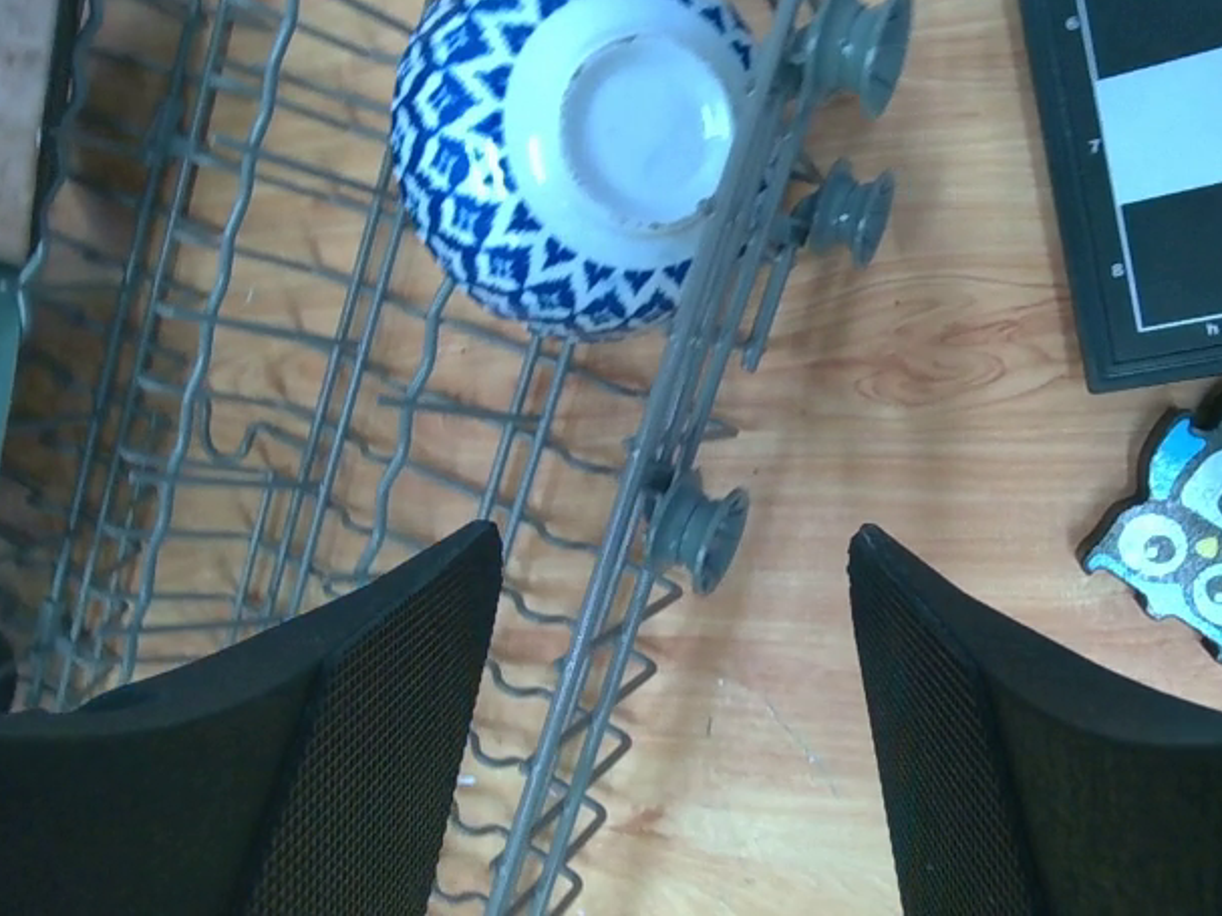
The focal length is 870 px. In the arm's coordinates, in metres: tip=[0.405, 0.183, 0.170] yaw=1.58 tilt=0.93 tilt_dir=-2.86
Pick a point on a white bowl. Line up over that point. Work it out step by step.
White bowl: at (574, 61)
Going straight down, the gripper lands at: (839, 494)
Gap right in the image: about -0.044 m
Gap up in the image: about 0.107 m
Image right, in the arm's axes = (cos(yaw), sin(yaw)) = (cos(1.58), sin(1.58)) = (-0.009, 1.000)
Image up, in the arm's axes = (-sin(yaw), cos(yaw)) = (-1.000, -0.009)
Move = gap right * image right + gap up * image up = -0.044 * (-0.009, 1.000) + 0.107 * (-1.000, -0.009) = (-0.107, -0.045) m
Goal = tip + move = (0.405, 0.183) + (-0.107, -0.045) = (0.298, 0.138) m
Length of the move = sqrt((-0.107)^2 + (-0.045)^2) = 0.116 m
Lined up before the move (within 0.02 m)? 0.116 >= 0.02, so no
